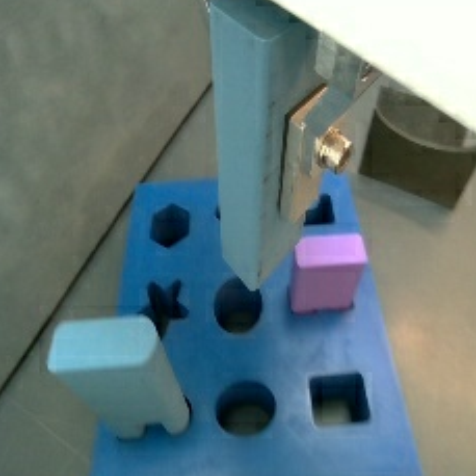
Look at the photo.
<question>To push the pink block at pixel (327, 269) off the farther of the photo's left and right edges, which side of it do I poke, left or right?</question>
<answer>right</answer>
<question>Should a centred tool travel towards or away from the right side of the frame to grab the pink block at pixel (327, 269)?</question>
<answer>towards</answer>
